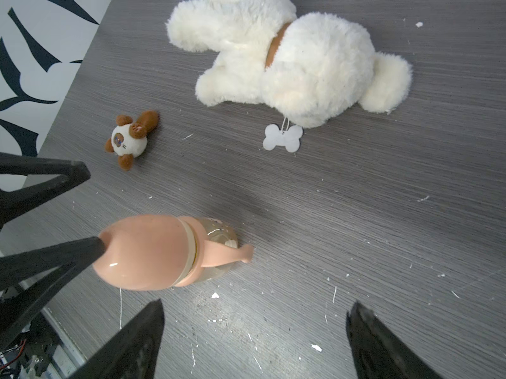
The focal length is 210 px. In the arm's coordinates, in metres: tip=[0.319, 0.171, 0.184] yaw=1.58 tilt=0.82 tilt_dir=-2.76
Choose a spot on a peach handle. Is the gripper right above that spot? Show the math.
Peach handle: pixel (219, 254)
Going straight down, the gripper lands at: (316, 279)
Gap right in the picture ≈ -0.078 m
Gap up in the picture ≈ 0.025 m
Picture right, in the arm's axes = (cos(yaw), sin(yaw)) = (cos(1.58), sin(1.58)) = (-0.009, 1.000)
Picture up, in the arm's axes = (-sin(yaw), cos(yaw)) = (-1.000, -0.009)
Move = gap right · picture right + gap up · picture up = -0.078 · (-0.009, 1.000) + 0.025 · (-1.000, -0.009) = (-0.024, -0.078) m
Goal = tip + move = (0.319, 0.171) + (-0.024, -0.078) = (0.295, 0.093) m
Length of the move = √((-0.024)² + (-0.078)²) = 0.082 m
Lined up (within 0.02 m)? 0.082 ≥ 0.02, so no
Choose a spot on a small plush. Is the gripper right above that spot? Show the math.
Small plush: pixel (126, 142)
Going straight down, the gripper lands at: (316, 279)
Gap right in the picture ≈ -0.302 m
Gap up in the picture ≈ 0.198 m
Picture right, in the arm's axes = (cos(yaw), sin(yaw)) = (cos(1.58), sin(1.58)) = (-0.009, 1.000)
Picture up, in the arm's axes = (-sin(yaw), cos(yaw)) = (-1.000, -0.009)
Move = gap right · picture right + gap up · picture up = -0.302 · (-0.009, 1.000) + 0.198 · (-1.000, -0.009) = (-0.195, -0.304) m
Goal = tip + move = (0.319, 0.171) + (-0.195, -0.304) = (0.124, -0.133) m
Length of the move = √((-0.195)² + (-0.304)²) = 0.361 m
Lined up (within 0.02 m)? 0.361 ≥ 0.02, so no
